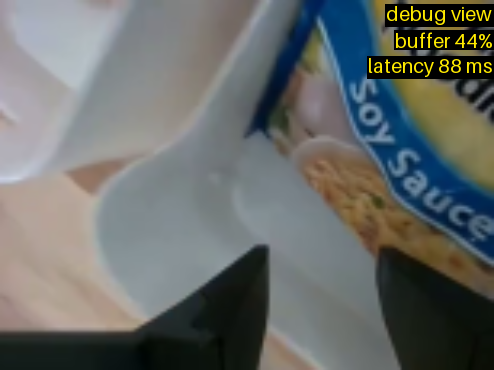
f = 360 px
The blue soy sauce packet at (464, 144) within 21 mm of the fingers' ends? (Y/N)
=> N
